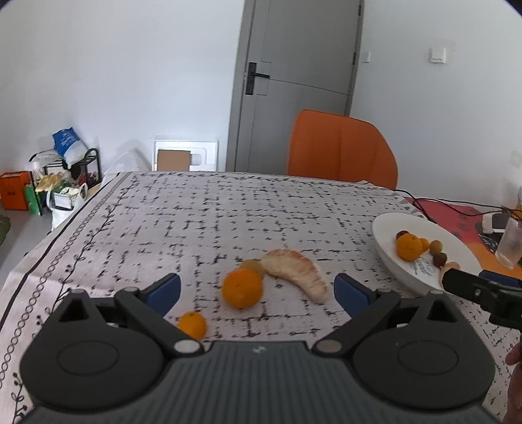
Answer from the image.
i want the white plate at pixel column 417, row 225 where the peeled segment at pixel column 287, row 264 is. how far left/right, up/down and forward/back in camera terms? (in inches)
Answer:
left 9.7, then down 1.5, then back 3.8
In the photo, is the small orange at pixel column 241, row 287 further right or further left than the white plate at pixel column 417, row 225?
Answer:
left
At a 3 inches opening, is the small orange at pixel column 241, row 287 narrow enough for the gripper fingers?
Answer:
Yes.
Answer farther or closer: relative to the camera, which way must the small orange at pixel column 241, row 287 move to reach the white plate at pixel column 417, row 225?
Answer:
farther
